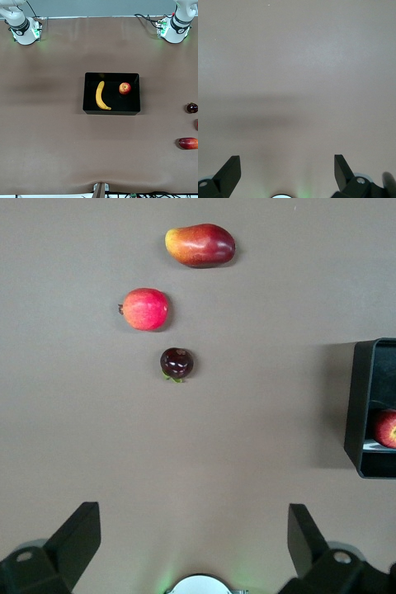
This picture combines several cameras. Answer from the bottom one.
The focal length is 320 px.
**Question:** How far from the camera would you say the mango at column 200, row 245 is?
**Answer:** Around 53.4 cm.

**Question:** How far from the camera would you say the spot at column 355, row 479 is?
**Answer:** Around 64.4 cm.

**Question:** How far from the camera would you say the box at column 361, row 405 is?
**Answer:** Around 53.9 cm.

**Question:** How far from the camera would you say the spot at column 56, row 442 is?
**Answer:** Around 69.3 cm.

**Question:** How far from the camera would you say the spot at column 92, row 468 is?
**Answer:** Around 69.7 cm.

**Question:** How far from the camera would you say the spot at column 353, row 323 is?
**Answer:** Around 58.4 cm.

